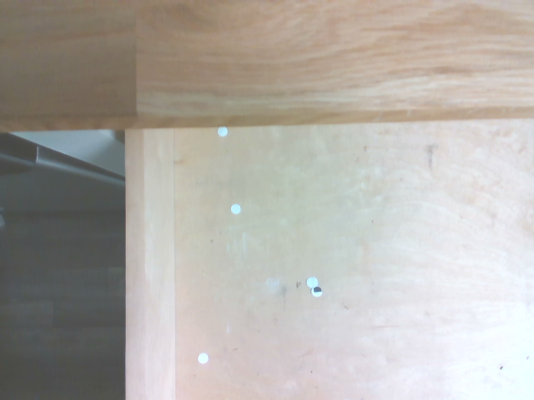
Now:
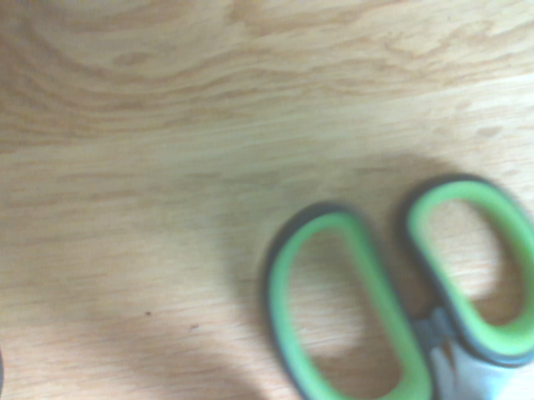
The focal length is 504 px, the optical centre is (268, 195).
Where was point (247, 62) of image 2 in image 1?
out of view
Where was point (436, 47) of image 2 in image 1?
out of view
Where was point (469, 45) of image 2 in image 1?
out of view
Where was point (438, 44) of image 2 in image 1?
out of view
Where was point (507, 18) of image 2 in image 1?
out of view
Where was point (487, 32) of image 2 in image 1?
out of view
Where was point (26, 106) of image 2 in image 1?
out of view
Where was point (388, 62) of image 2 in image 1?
out of view
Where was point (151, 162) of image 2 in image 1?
out of view
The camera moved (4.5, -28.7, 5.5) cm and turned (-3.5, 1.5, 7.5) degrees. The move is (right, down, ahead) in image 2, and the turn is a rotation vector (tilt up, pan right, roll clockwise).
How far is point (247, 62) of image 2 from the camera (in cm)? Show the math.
Match in image 1: out of view, so can't triangulate
Depth ≈ 15.1 cm
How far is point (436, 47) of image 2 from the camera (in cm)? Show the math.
Match in image 1: out of view, so can't triangulate
Depth ≈ 15.1 cm
